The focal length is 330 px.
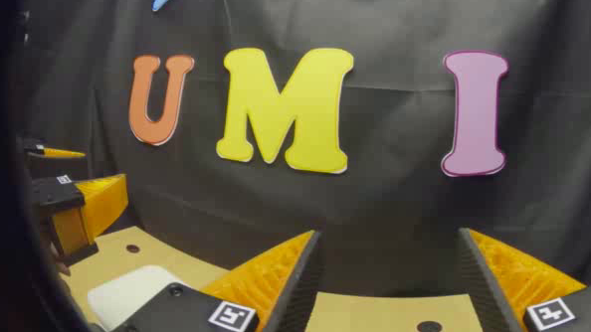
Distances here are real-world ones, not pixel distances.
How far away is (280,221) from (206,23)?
0.657 m

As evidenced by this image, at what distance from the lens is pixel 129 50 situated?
3.200ft

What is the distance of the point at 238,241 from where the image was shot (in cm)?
87.1

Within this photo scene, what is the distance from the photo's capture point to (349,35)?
0.712 m

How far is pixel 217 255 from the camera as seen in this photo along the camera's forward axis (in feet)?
2.984

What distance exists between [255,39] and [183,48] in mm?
255

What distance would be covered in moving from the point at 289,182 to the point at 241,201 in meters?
0.150

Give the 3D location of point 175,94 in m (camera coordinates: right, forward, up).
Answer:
(-0.358, 0.889, 0.217)

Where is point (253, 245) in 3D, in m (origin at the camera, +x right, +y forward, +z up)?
(-0.122, 0.857, -0.239)

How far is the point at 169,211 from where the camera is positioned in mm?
951

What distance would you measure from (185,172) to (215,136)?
0.521 feet

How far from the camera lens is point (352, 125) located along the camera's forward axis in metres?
0.725

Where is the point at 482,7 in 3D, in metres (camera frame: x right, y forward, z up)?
(0.437, 0.614, 0.440)

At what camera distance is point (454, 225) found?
695 millimetres

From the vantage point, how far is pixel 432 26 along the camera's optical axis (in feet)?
2.145

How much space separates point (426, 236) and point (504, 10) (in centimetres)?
66.8

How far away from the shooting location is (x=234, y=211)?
854 mm

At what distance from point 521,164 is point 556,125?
0.153 meters
